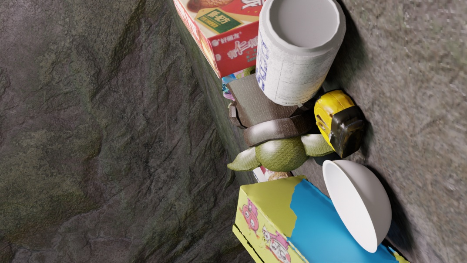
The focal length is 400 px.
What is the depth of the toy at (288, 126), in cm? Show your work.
Edge pixels: (236, 156), (338, 156)
Physical size ≈ 13.4 cm
Size in the image = 338 - 236 = 102 px
Distance from the camera = focal length * physical size / size in the image = 400 * 13.4 / 102 = 52.5 cm
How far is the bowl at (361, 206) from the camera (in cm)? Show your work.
Edge pixels: (328, 160), (374, 252)
Physical size ≈ 11.6 cm
Size in the image = sqrt((374 - 328)^2 + (252 - 160)^2) = 103 px
Distance from the camera = focal length * physical size / size in the image = 400 * 11.6 / 103 = 45.0 cm
